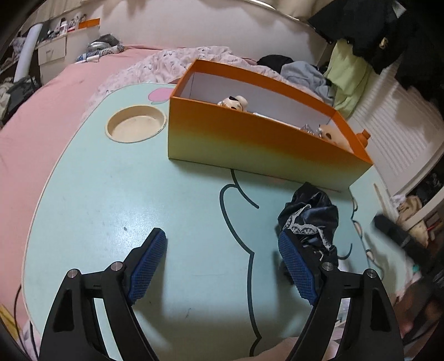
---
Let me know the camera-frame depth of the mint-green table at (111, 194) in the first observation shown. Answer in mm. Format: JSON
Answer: {"answer_mm": 128}
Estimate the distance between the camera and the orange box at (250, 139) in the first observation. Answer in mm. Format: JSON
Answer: {"answer_mm": 142}
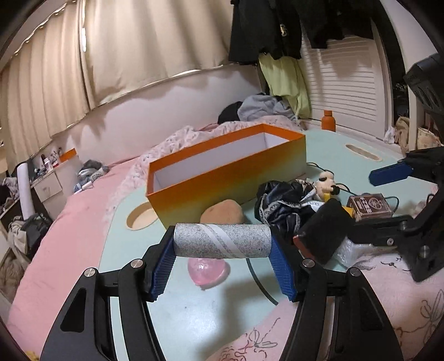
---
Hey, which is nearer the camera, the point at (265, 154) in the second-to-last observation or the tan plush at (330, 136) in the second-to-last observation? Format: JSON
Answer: {"answer": "point at (265, 154) in the second-to-last observation"}
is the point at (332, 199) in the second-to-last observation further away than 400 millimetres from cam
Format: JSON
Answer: {"answer": false}
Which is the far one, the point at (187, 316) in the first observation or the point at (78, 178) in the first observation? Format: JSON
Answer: {"answer": "point at (78, 178) in the first observation"}
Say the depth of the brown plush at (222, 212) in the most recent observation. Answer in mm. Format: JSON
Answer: {"answer_mm": 198}
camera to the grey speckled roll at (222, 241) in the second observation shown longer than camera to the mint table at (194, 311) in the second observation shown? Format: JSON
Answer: {"answer": false}
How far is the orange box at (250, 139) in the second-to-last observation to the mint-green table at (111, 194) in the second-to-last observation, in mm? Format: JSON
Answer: {"answer_mm": 131}
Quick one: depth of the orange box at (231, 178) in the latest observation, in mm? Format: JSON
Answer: {"answer_mm": 212}
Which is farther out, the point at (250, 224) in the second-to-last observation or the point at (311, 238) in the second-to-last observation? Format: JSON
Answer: {"answer": "point at (250, 224) in the second-to-last observation"}
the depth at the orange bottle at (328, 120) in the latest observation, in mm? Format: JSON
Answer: {"answer_mm": 624}
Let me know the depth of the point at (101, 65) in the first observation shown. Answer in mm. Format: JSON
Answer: {"answer_mm": 641}
